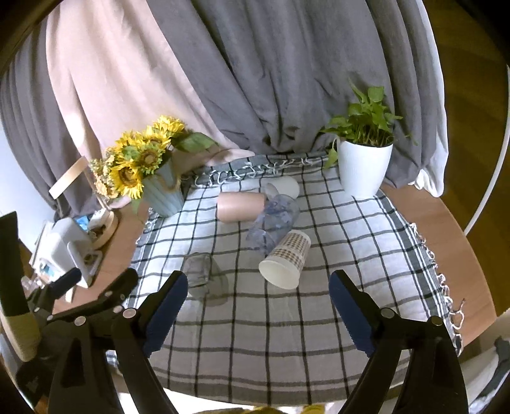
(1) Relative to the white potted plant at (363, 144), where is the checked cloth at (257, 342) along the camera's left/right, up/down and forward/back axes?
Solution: Left 21.9 centimetres, then down 35.5 centimetres, then back 6.9 centimetres.
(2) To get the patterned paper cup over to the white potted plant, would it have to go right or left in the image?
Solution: Right.
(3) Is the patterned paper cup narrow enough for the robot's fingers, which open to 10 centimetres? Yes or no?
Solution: Yes.
